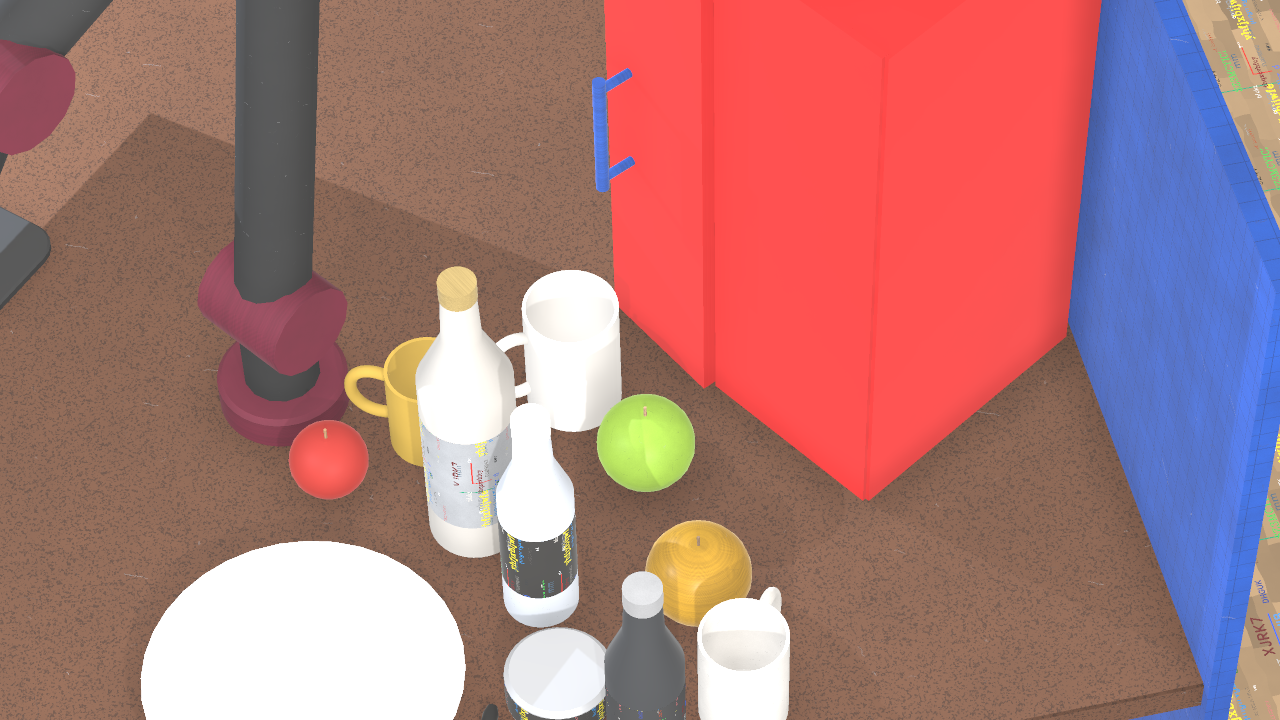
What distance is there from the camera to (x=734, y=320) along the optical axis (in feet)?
10.610

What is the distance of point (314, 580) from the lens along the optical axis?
319.8 cm

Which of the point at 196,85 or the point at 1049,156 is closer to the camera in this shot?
the point at 1049,156

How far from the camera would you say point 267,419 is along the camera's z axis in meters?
3.269

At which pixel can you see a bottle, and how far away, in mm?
(536, 525), 3072 mm

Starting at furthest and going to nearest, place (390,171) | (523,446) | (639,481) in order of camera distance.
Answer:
(390,171), (639,481), (523,446)

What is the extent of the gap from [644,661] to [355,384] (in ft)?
1.436

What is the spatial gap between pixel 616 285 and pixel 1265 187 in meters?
1.323

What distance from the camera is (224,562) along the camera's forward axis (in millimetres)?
3197

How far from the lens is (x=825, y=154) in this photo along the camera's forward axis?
9.758 feet

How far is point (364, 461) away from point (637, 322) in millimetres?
276

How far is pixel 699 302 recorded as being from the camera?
3.238m

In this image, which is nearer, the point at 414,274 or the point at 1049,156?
the point at 1049,156

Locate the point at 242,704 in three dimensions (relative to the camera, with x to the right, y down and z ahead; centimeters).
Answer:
(-30.9, 26.8, 313.4)

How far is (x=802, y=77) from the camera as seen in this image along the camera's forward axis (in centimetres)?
293.4

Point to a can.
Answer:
[556, 676]

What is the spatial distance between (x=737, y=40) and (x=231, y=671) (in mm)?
645

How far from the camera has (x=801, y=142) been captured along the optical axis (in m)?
2.990

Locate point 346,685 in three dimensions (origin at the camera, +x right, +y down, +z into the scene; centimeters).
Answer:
(-22.9, 25.4, 314.4)
